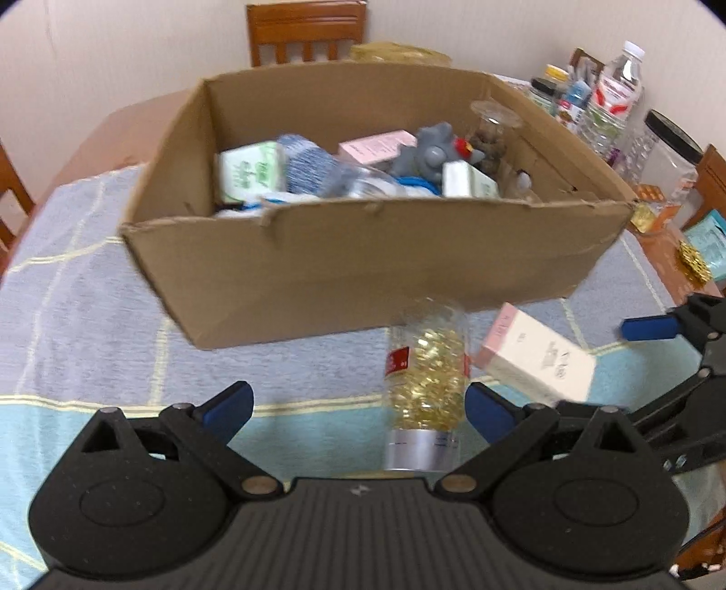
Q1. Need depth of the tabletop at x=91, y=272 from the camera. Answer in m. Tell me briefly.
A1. 0.225 meters or so.

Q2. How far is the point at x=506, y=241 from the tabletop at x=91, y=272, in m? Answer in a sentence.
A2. That's roughly 0.314 meters.

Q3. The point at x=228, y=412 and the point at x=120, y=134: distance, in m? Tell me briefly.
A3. Close to 0.542 meters.

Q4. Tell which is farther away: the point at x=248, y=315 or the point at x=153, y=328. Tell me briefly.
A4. Probably the point at x=153, y=328.

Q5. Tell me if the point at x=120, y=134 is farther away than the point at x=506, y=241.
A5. Yes.

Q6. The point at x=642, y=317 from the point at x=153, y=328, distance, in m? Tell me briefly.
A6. About 0.352 meters, straight-line.

